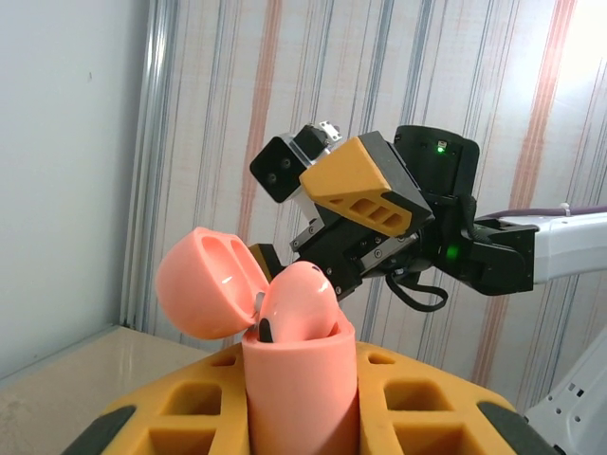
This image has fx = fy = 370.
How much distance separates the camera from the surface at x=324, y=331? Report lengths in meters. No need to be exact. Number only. 0.07
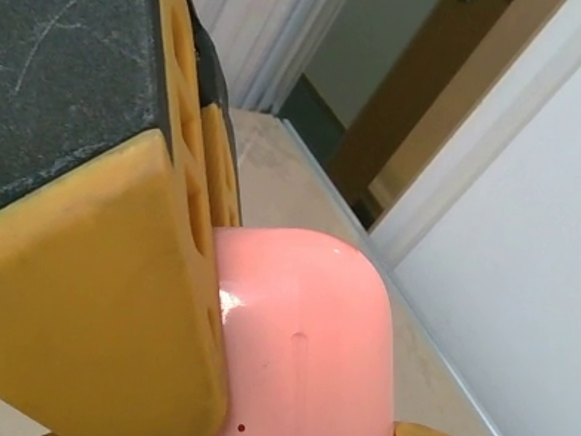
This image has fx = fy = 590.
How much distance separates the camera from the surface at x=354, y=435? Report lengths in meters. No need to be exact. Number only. 0.08
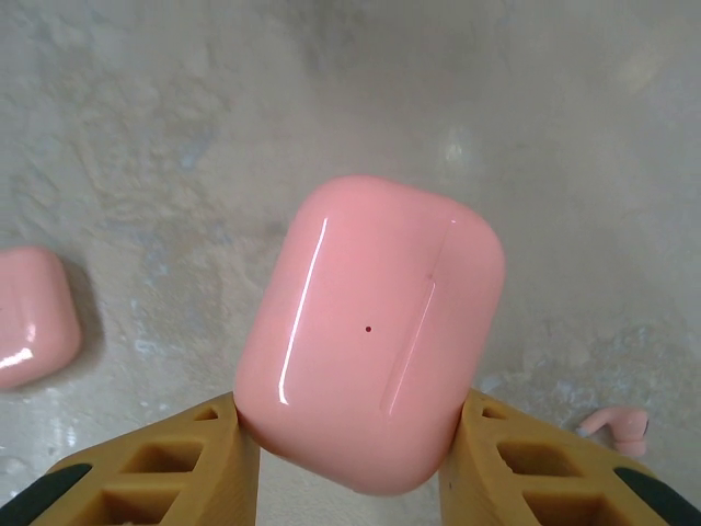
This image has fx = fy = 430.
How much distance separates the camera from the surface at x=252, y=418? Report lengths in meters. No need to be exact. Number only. 0.08
